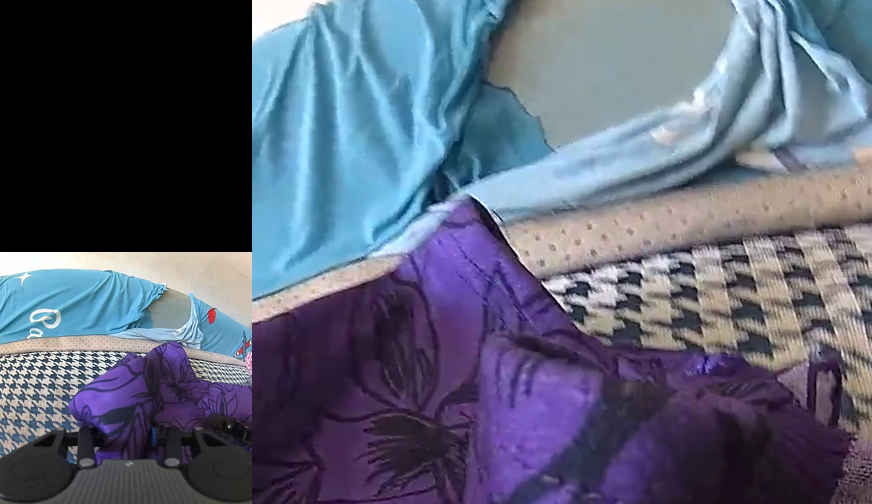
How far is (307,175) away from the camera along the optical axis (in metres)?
0.391

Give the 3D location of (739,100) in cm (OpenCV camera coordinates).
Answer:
(8.6, -7.7, 33.4)

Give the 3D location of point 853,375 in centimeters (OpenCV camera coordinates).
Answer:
(10.0, 3.8, 22.3)

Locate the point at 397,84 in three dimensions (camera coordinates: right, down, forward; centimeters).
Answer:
(-8.8, -9.6, 37.6)

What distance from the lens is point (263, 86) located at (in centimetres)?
39.2

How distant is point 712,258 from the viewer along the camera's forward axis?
1.048 ft

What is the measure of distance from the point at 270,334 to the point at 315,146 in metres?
0.224

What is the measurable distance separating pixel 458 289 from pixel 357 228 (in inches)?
8.00

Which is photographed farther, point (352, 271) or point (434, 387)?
point (352, 271)

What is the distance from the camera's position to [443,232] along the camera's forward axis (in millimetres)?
223

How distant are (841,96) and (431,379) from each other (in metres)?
0.248

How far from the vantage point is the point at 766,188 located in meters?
0.328

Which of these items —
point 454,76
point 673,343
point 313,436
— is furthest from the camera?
point 454,76

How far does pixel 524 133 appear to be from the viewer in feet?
1.225

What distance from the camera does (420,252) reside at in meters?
0.225

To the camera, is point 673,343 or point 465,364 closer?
point 465,364

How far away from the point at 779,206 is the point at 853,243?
0.039 metres

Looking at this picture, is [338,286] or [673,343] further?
[338,286]

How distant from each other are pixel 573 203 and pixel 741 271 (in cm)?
9.3

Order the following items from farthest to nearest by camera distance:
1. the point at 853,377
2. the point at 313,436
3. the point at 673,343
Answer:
1. the point at 673,343
2. the point at 853,377
3. the point at 313,436

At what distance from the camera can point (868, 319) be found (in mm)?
245

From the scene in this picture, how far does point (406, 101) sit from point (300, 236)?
4.07 inches

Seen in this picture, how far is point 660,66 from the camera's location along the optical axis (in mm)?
355
